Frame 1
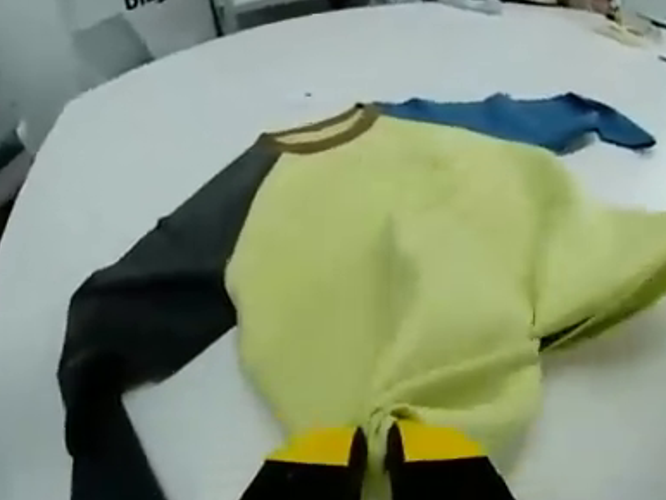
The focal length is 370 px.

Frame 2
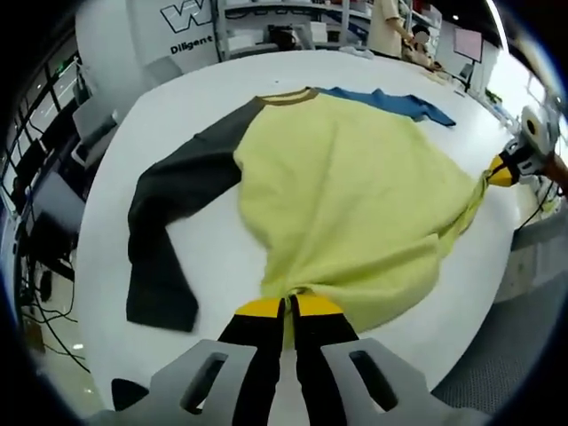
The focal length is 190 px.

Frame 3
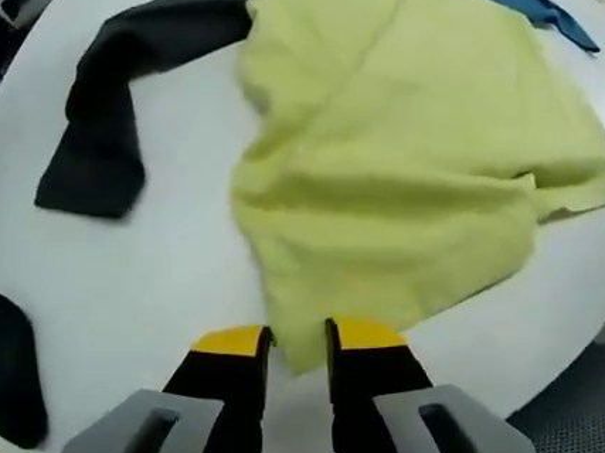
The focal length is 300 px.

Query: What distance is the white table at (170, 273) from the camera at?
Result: 13.7 cm
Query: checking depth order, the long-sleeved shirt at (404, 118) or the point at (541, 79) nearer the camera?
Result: the long-sleeved shirt at (404, 118)
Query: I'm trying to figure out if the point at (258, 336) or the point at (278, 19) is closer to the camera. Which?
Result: the point at (258, 336)
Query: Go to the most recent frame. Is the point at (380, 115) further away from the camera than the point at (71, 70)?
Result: no
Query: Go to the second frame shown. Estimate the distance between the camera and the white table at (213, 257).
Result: 15.5 cm
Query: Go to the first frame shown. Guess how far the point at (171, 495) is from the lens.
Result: 15.6 cm
